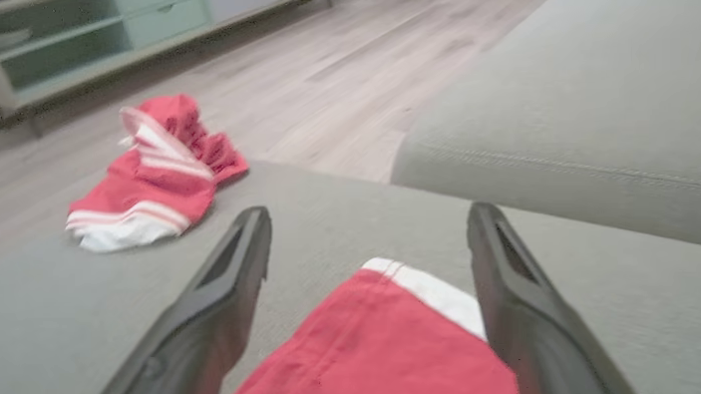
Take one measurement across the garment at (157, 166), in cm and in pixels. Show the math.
True span ~ 17.0 cm
Opposite edges: (80, 244), (201, 123)
Apparent span = sqrt((201 - 80)**2 + (244 - 123)**2) = 171 px
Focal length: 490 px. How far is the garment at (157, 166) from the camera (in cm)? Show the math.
Depth = focal length * true span / apparent span = 490 * 17.0 / 171 = 48.7 cm
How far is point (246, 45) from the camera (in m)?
2.73
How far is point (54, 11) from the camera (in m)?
1.98
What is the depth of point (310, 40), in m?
2.57
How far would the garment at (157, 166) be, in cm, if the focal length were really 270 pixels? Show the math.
Depth = focal length * true span / apparent span = 270 * 17.0 / 171 = 26.8 cm
